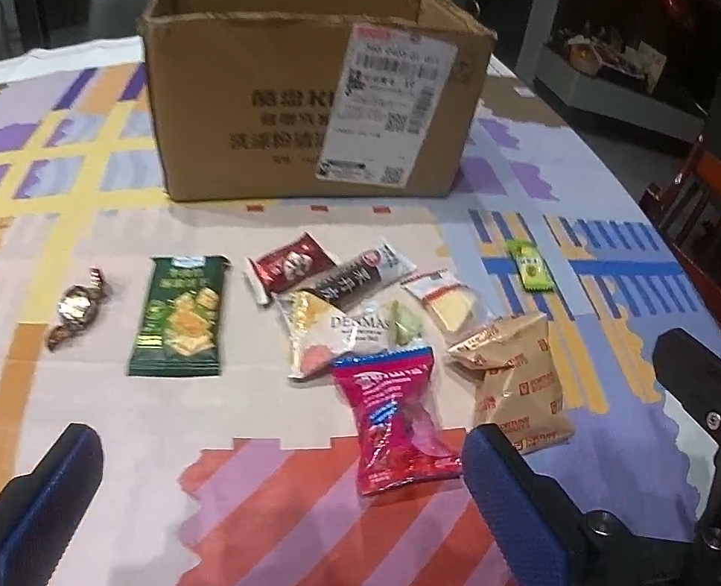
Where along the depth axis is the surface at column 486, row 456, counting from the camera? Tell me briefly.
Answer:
It's roughly 0.103 metres from the lens.
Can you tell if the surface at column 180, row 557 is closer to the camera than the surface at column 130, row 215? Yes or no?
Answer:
yes
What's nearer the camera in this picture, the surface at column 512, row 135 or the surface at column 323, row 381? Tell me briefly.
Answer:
Going with the surface at column 323, row 381.
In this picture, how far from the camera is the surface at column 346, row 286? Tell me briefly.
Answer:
It's 0.286 metres away.
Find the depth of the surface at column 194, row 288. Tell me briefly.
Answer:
Somewhere near 0.269 metres.
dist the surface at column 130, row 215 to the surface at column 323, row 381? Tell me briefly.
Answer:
Estimated: 0.203 metres.
